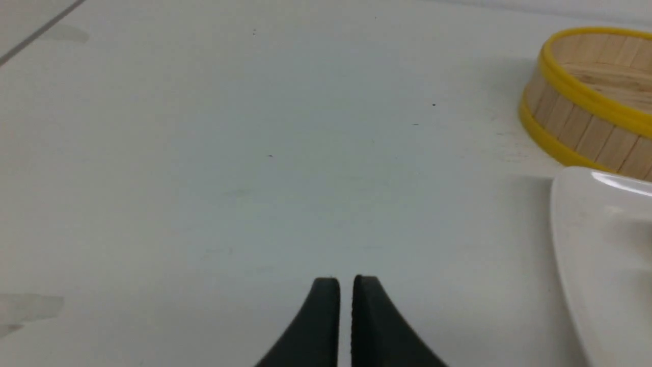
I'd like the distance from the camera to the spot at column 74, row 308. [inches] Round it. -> 10in
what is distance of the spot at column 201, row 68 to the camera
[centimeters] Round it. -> 48cm
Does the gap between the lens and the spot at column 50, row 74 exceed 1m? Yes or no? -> no
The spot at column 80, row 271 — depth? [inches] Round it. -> 10in
